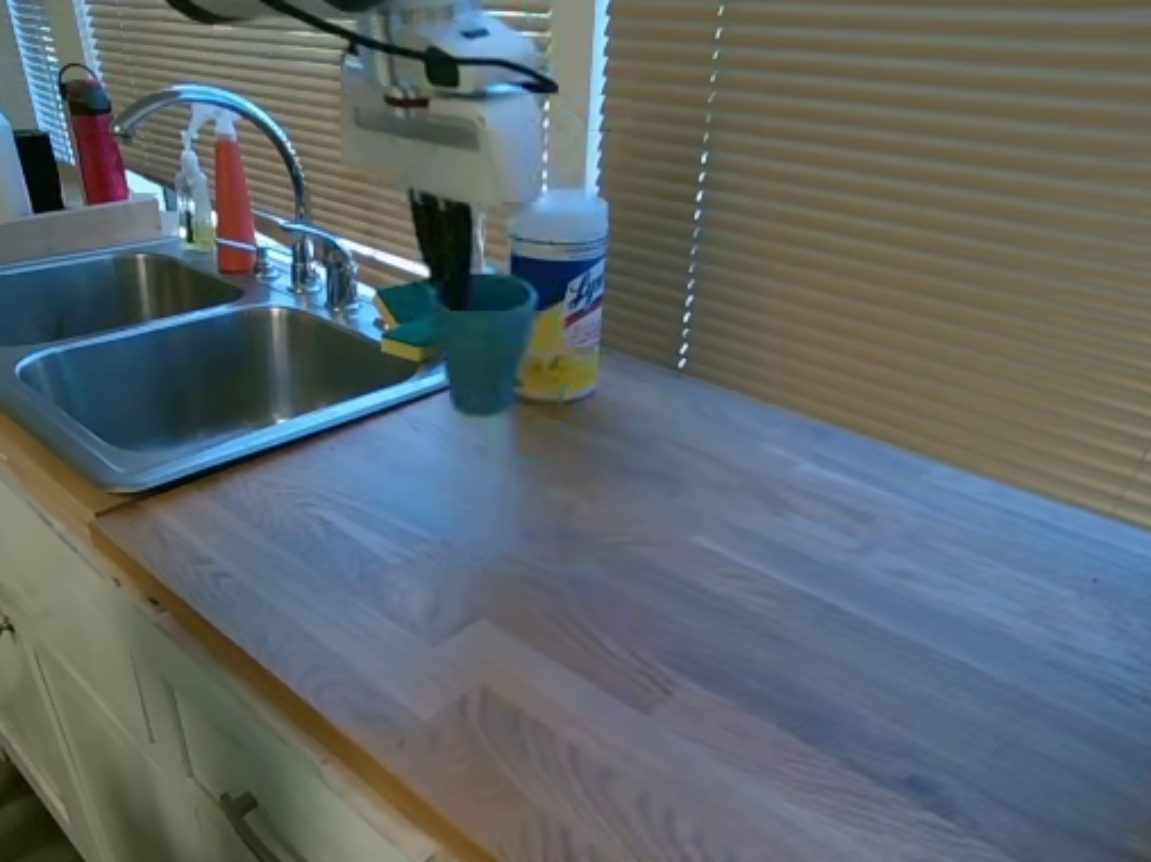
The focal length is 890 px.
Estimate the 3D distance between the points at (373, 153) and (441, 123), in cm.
9.1
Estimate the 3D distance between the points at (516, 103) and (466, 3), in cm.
7.2
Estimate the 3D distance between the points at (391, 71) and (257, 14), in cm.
9.0
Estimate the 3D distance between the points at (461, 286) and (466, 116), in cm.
14.3
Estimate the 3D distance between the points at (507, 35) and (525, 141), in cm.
7.0
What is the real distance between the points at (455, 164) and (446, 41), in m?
0.079
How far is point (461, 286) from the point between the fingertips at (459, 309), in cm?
2.6
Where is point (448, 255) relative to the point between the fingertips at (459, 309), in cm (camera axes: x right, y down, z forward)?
-0.8, -3.2, -4.1
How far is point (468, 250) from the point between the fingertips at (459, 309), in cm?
5.4
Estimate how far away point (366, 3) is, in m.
0.507
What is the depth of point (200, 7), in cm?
55.9
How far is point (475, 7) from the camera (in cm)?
57.4
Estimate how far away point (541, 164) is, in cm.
59.0
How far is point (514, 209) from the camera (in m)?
0.598
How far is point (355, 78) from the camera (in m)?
0.663
